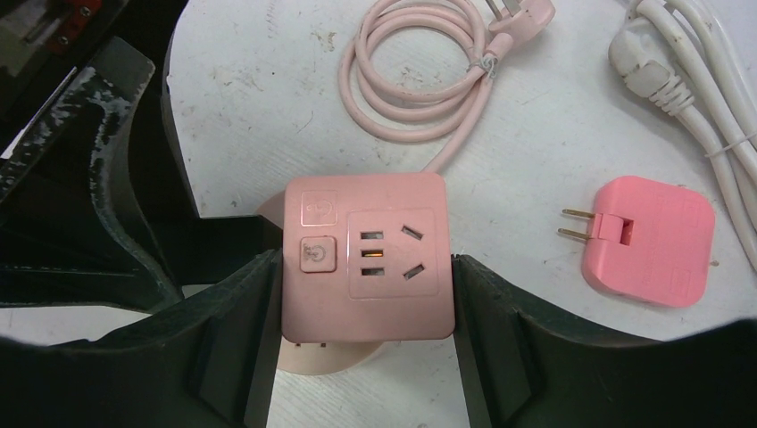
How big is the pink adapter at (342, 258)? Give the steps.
Actual span ≈ 5.7 cm
Opposite edges: (284, 261), (450, 255)
Span in pixels = sqrt((450 - 284)^2 + (261 - 255)^2) = 166 px
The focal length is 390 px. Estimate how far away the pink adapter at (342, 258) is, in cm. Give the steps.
Distance from the camera = focal length * actual span / span in pixels = 390 * 5.7 / 166 = 13.4 cm
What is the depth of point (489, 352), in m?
0.098
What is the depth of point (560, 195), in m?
0.228
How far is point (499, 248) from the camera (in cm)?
22.5
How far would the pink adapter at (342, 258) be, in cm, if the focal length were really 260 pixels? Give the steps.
Distance from the camera = focal length * actual span / span in pixels = 260 * 5.7 / 166 = 8.9 cm
